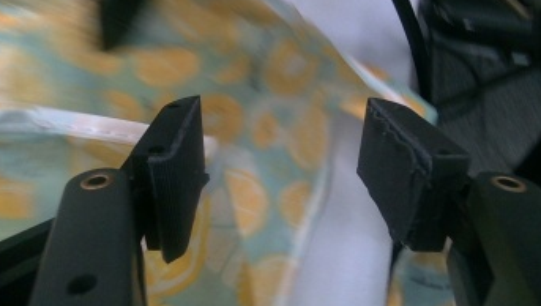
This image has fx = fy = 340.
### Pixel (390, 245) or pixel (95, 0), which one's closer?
pixel (95, 0)

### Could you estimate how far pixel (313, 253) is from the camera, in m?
0.212

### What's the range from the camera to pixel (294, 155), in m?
0.240

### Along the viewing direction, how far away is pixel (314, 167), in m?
0.240

